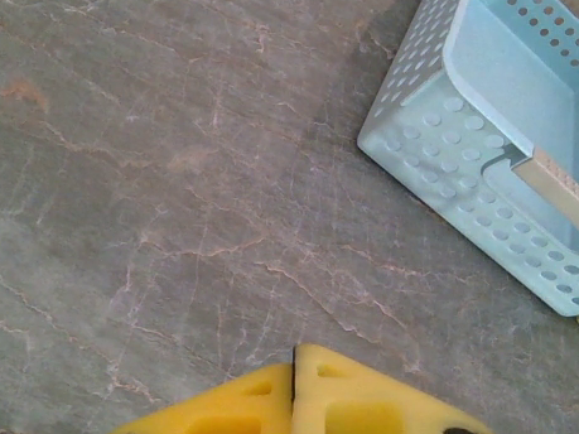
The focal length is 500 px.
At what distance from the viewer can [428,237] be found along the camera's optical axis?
0.30 metres

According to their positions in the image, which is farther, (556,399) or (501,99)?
(501,99)

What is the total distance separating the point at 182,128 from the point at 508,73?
0.33 m

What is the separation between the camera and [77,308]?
188 mm

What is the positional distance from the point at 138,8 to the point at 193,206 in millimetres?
113

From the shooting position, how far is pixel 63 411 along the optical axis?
0.17 metres

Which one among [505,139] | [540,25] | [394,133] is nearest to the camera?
[505,139]

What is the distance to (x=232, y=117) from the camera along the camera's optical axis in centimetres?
25.9

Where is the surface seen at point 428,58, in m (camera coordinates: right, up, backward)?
(0.073, 0.083, -0.256)

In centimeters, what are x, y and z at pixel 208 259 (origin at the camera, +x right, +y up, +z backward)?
(-3.6, -1.9, -22.3)

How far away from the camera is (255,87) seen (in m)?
0.28

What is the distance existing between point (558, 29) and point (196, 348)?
0.44 meters

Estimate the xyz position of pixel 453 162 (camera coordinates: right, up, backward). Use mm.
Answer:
(89, 30, -267)

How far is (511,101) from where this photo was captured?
0.42 metres

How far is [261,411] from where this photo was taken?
6.8 cm

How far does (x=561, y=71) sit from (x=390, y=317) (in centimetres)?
36.0

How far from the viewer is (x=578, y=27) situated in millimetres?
446

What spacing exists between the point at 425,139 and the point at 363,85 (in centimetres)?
8.1

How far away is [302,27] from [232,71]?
0.07 metres

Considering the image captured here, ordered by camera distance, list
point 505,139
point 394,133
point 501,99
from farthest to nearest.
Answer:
point 501,99 → point 394,133 → point 505,139

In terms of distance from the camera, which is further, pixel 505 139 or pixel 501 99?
pixel 501 99

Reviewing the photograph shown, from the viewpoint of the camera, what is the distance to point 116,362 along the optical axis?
0.619 ft

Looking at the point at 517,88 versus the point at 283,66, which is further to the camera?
the point at 517,88
